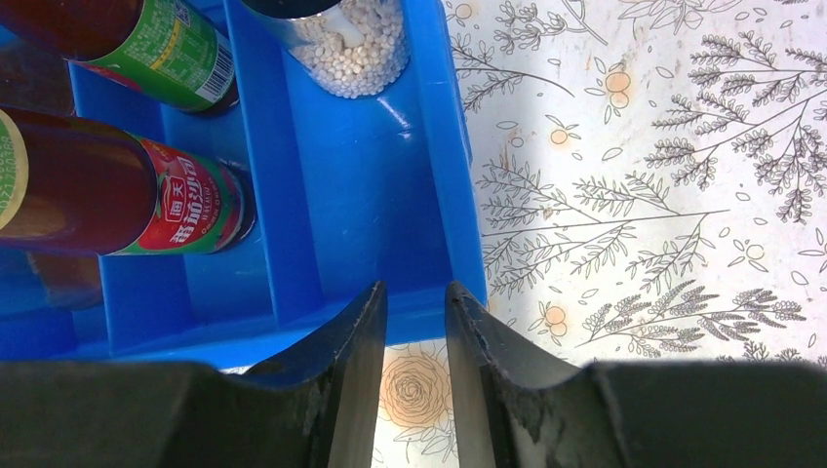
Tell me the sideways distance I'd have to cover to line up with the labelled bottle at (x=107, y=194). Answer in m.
Left by 0.110 m
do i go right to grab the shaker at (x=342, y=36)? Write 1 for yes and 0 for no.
0
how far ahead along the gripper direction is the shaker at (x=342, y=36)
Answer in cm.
10.3 cm
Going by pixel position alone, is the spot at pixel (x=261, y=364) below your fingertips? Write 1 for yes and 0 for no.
1
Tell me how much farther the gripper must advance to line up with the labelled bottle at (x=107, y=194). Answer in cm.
2.6 cm
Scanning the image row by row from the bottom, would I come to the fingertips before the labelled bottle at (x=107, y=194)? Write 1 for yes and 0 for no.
1
